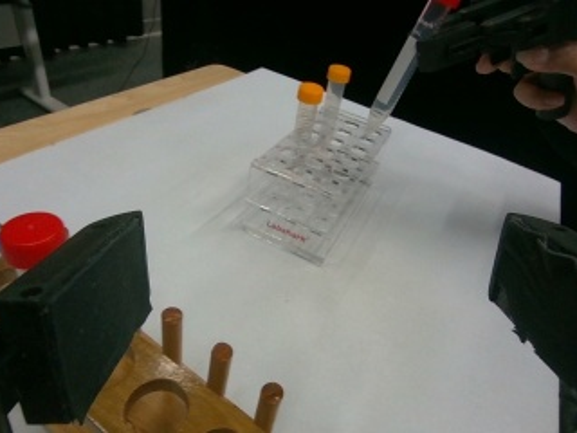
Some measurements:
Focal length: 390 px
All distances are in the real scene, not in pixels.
Could you work out the distance between the spot at 177,183 and the spot at 195,275? No need to be exact. Reply in plain English.
It's about 12 cm.
Let me know the depth of the spot at 278,388. No need to be exact. Reply in plain English.
It's roughly 17 cm from the lens.
Tell me how far into the scene the spot at 246,51 sits, measured from the camera. No need to be exact. Reply in plain English.
It's roughly 136 cm from the lens.
Could you figure out which of the spot at 128,78 and the spot at 195,275 is farther away? Reply in plain English.
The spot at 128,78 lies farther out.
is the camera less than 24 cm away from the spot at 192,397
Yes.
Give me the depth of the spot at 177,183. No need to be exact. Reply in plain English.
Somewhere near 39 cm.
How far does the spot at 38,372 lie from the point of view of this shot? No need to be exact. Reply in plain English.
That's 6 cm.
I want to know how far the spot at 192,397 is from the spot at 278,388. No need to be exact. Reply in plain English.
Best guess: 4 cm.
